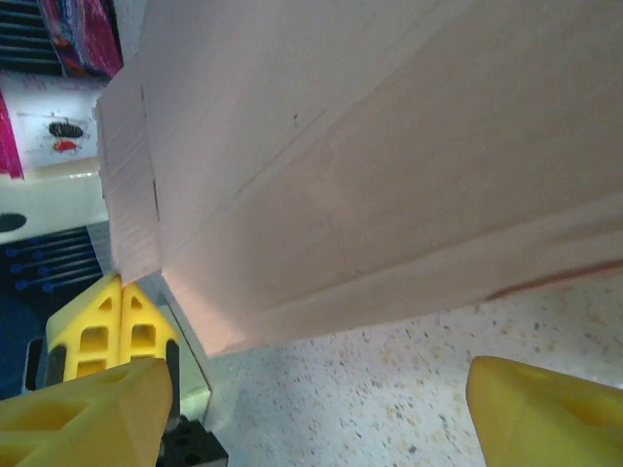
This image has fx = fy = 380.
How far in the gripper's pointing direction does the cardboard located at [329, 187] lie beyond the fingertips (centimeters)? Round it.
1 centimeter.
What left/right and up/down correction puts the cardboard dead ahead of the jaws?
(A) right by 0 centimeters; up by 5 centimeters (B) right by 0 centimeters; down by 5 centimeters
(A)
